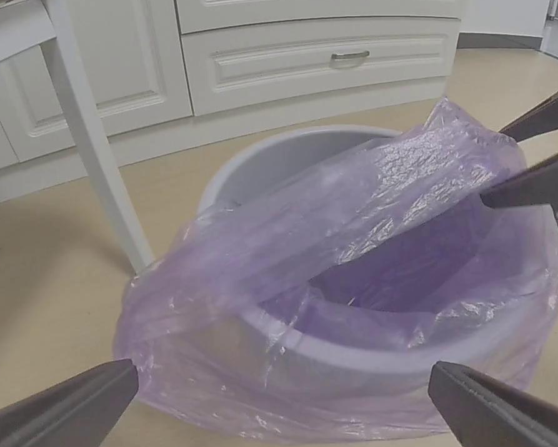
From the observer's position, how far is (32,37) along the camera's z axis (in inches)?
7.78

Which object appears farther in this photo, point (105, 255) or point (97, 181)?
point (105, 255)

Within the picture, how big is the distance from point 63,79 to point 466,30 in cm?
194.9

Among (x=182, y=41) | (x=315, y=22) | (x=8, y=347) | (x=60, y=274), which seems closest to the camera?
(x=8, y=347)

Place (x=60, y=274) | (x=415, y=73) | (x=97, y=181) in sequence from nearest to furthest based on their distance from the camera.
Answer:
(x=97, y=181) < (x=60, y=274) < (x=415, y=73)

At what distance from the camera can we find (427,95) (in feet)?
2.998

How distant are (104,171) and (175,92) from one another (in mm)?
383

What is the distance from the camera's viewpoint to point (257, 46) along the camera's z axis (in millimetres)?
635

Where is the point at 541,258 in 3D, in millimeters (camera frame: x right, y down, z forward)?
(154, 22, 158)

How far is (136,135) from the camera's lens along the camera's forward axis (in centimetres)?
66.5

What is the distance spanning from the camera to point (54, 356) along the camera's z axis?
366 mm

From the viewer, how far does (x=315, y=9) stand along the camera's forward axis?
2.025ft

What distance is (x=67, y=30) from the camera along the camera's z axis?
22.9cm

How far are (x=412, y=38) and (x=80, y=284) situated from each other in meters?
0.942

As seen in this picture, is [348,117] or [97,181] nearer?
[97,181]

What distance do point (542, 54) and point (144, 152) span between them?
251.6cm

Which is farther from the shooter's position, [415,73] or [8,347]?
[415,73]

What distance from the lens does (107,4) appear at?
0.467 m

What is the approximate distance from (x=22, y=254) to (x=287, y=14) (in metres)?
0.709

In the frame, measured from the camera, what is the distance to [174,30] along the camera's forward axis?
549 mm

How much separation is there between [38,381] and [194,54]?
24.50 inches

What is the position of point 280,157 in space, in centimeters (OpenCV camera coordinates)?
(0.1, -5.8, 28.1)

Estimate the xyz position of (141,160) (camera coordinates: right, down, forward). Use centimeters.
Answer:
(-32.1, -14.4, 71.2)
